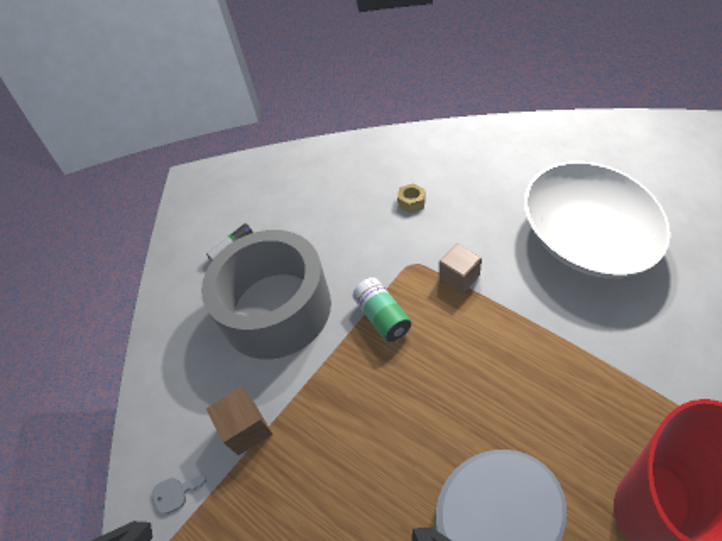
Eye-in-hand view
**Question:** Can you see if the key is left of the fingertips?
**Answer:** yes

**Question:** Shift needed to aim at the roll of tape located at (254, 267), excluding any forward motion, in centimetres?
**Answer:** 5.0 cm to the left, then 7.8 cm up

**Question:** How far forward until the jaws are level with the battery located at (381, 310), in centimetres?
**Answer:** 27.2 cm

**Question:** Move the end effector until it points at the battery located at (381, 310) — how far in each direction, sideways and vertical, in centimetres?
**Answer:** 5.7 cm to the right, then 4.2 cm up

**Question:** Say whether the arm needs to shift left or right to align with the cube located at (239, 421).
**Answer:** left

**Question:** How much space is there between your fingertips and the cup, in centimetres?
**Answer:** 31.6 cm

